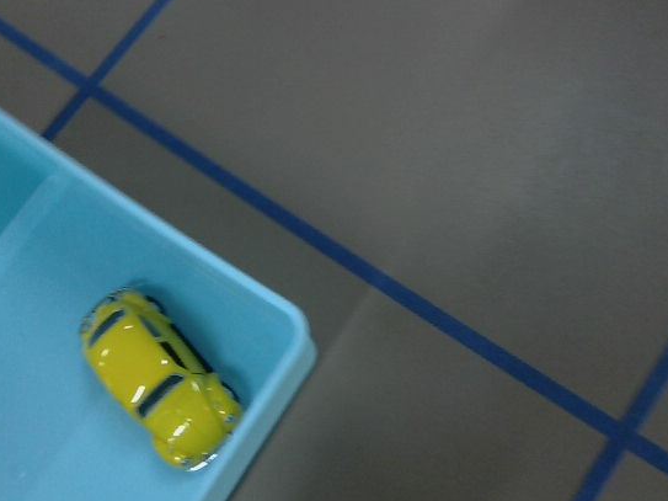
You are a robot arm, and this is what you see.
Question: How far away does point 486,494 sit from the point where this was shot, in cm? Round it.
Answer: The camera sees point 486,494 at a depth of 32 centimeters.

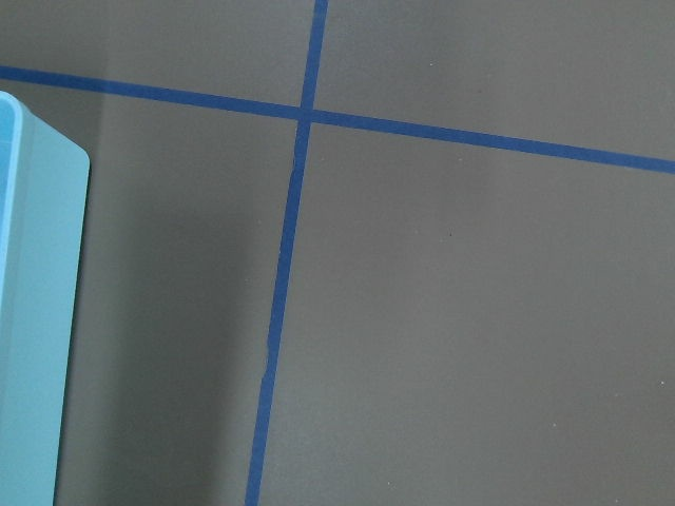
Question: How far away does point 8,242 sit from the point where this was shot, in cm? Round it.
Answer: The camera sees point 8,242 at a depth of 28 centimeters.

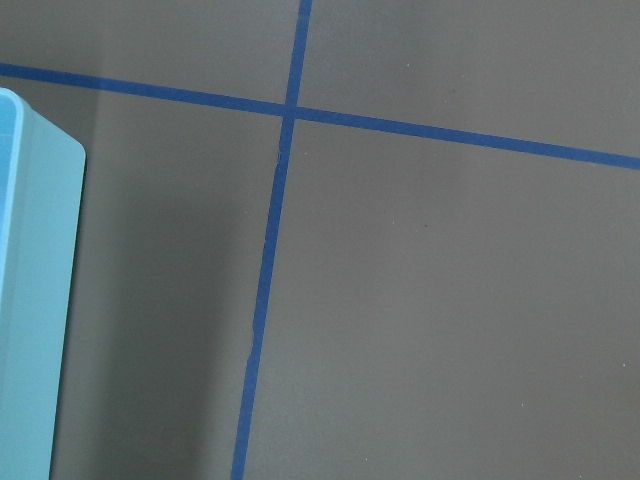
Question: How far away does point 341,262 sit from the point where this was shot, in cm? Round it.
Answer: The camera sees point 341,262 at a depth of 39 centimeters.

